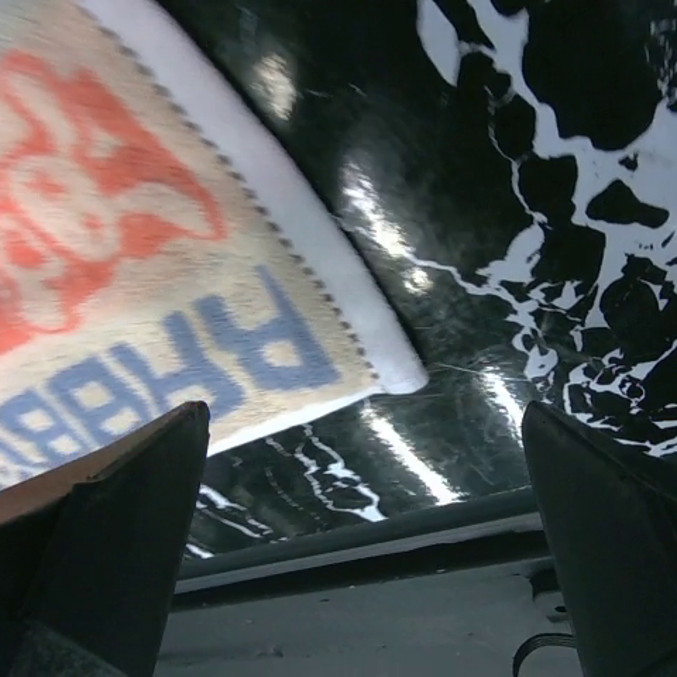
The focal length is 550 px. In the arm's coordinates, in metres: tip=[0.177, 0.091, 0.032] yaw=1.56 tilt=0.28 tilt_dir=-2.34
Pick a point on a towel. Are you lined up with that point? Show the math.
Towel: pixel (129, 257)
Where the gripper would land: (380, 361)
Offset right in the picture ~ -0.072 m
Offset up in the picture ~ 0.030 m
Picture right, in the arm's axes = (cos(yaw), sin(yaw)) = (cos(1.56), sin(1.56)) = (0.011, 1.000)
Picture up, in the arm's axes = (-sin(yaw), cos(yaw)) = (-1.000, 0.011)
Move = offset right * picture right + offset up * picture up = -0.072 * (0.011, 1.000) + 0.030 * (-1.000, 0.011) = (-0.031, -0.072) m
New position = tip + move = (0.177, 0.091) + (-0.031, -0.072) = (0.146, 0.019) m
Length of the move = sqrt((-0.031)**2 + (-0.072)**2) = 0.078 m
Lined up (within 0.02 m)? 0.078 >= 0.02, so no
